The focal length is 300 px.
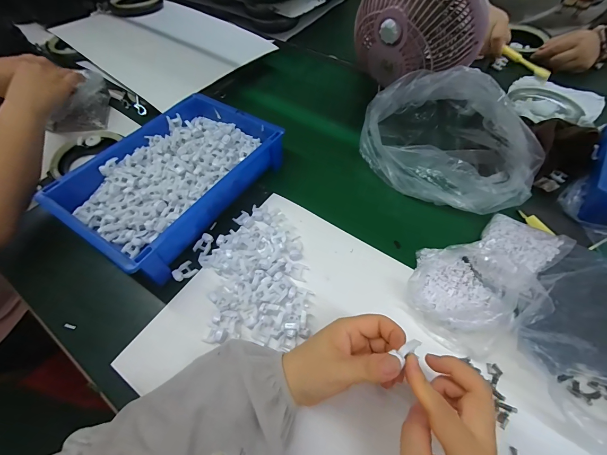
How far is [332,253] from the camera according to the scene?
40.8 cm

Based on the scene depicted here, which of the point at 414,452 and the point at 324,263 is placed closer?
the point at 414,452

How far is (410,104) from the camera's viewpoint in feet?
1.551

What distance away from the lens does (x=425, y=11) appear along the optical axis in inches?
17.05

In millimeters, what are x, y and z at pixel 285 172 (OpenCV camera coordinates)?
(-32, -95, 509)

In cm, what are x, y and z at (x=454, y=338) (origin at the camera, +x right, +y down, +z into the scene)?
(17.5, 12.8, 34.1)

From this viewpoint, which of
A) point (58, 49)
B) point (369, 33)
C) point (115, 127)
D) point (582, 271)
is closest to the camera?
point (582, 271)

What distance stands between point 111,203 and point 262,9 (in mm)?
613

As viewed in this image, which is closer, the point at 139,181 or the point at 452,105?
the point at 139,181

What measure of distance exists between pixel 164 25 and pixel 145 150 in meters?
0.543

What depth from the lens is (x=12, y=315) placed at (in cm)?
52.4

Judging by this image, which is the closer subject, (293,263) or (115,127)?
(293,263)

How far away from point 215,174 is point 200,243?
108mm

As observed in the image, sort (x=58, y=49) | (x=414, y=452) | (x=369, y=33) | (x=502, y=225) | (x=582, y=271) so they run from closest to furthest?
1. (x=414, y=452)
2. (x=582, y=271)
3. (x=502, y=225)
4. (x=369, y=33)
5. (x=58, y=49)

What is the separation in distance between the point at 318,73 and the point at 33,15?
79.9cm

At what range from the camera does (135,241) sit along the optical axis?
1.327 ft

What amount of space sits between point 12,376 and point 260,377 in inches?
27.31

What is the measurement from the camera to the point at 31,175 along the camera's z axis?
1.492ft

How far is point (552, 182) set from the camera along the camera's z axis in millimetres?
461

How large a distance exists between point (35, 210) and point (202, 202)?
301 mm

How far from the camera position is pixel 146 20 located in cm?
76.4

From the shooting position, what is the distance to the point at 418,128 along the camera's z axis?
536 millimetres

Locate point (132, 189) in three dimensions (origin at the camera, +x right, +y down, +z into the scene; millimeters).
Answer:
(-249, -55, 429)
